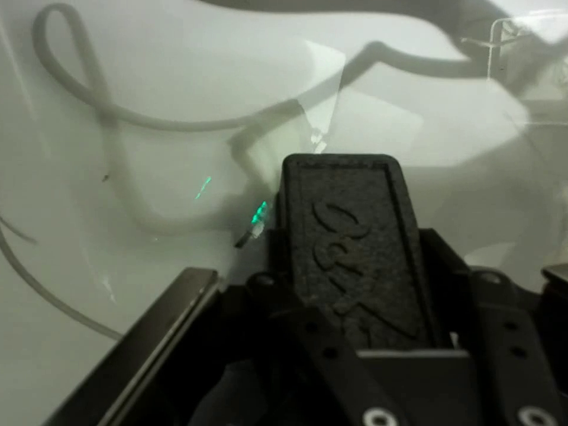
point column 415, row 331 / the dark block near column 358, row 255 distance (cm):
3
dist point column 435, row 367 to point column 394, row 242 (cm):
7
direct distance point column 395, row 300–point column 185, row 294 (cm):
7
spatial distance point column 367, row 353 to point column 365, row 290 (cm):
4
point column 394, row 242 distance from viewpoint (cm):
15
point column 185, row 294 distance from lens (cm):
11
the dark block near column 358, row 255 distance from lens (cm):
15
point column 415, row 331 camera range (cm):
13
